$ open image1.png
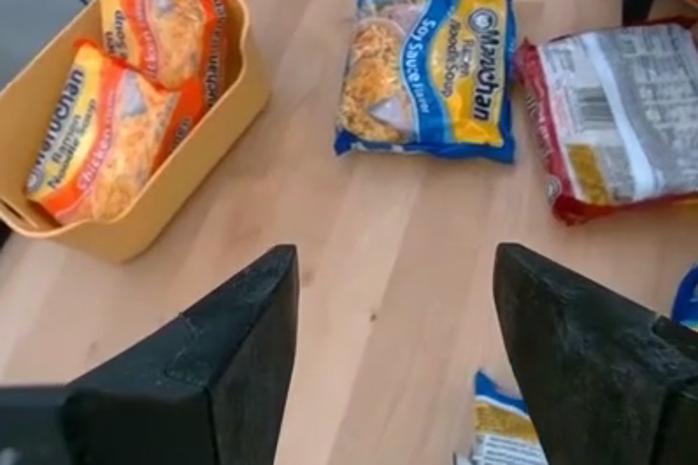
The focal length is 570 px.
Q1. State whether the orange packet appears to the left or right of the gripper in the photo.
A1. left

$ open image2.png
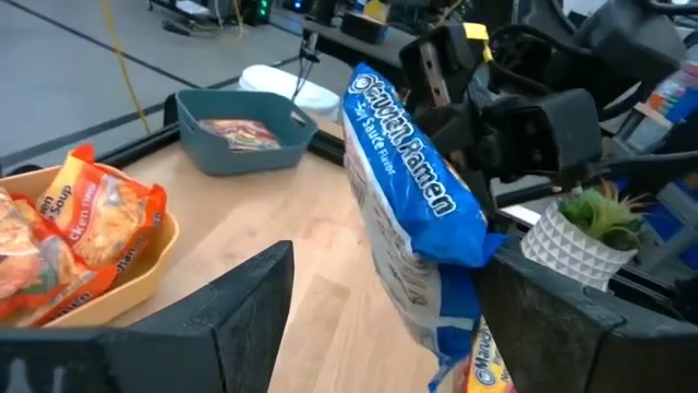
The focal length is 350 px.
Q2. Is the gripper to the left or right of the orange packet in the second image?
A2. right

